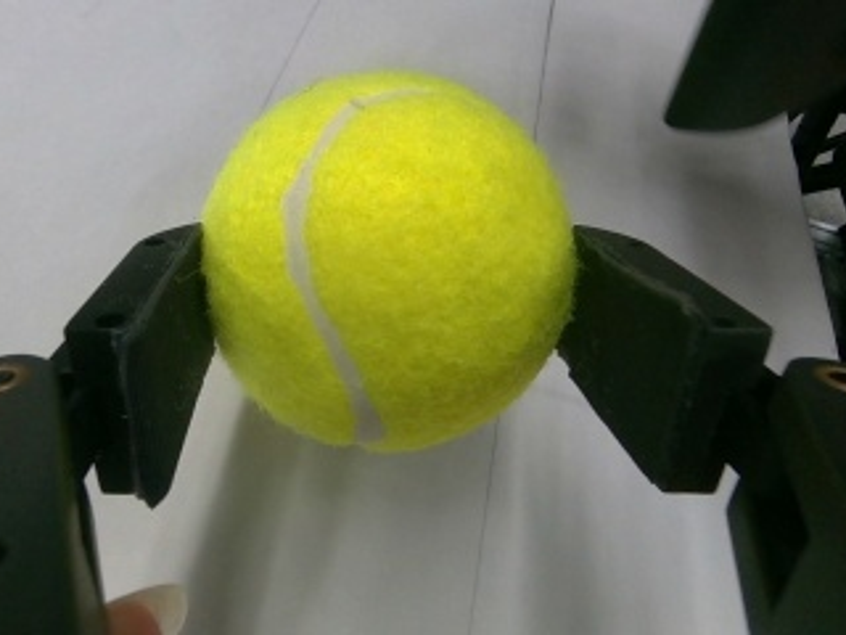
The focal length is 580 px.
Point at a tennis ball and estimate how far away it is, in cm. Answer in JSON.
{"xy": [389, 263], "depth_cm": 6.9}
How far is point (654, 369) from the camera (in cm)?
7.5
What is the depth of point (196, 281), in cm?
8.7
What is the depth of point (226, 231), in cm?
7.8
